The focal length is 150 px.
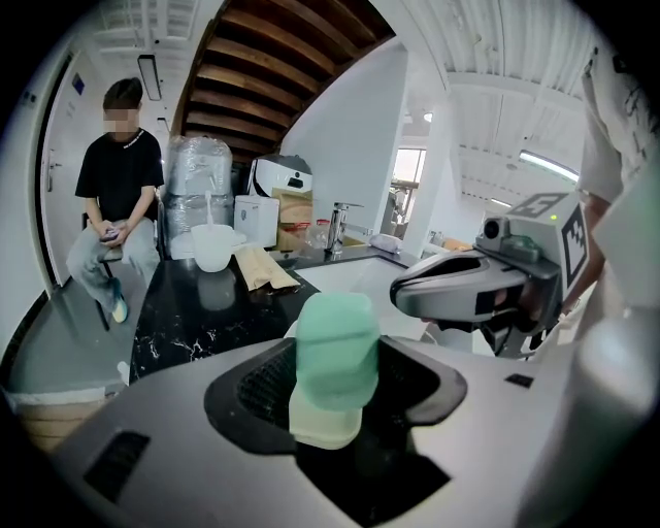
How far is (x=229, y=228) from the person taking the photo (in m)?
0.288

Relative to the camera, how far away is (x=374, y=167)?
1.140 m

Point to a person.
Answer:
(119, 217)

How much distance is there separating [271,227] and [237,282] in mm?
854

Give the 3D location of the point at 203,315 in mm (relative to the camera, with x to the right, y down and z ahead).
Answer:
(-175, 68, 171)

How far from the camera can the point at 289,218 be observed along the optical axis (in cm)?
112.2

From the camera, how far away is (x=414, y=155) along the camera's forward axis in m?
3.770

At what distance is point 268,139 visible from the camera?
5.371 ft

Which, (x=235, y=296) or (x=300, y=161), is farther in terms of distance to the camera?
(x=300, y=161)

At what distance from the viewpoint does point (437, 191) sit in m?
1.516

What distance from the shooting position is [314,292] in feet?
0.957

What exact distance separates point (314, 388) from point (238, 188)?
6.424 ft

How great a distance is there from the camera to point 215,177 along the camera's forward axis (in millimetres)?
895

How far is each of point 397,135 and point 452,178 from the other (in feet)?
12.685

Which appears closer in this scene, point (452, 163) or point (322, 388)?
point (322, 388)

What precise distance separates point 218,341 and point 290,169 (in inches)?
55.34

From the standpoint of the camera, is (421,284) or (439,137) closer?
(421,284)

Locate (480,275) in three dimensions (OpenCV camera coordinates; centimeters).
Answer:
(11.3, 0.8, 9.5)
